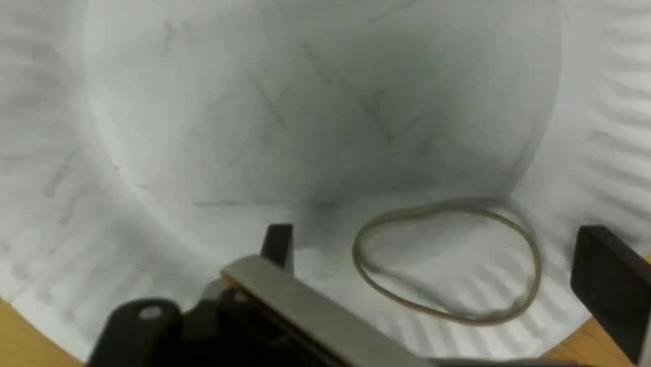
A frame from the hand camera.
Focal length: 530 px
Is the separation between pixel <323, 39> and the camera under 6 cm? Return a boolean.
false
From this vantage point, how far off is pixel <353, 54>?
approx. 15.7 cm
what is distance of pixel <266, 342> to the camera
approx. 9.8 cm
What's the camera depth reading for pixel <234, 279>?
approx. 11.4 cm
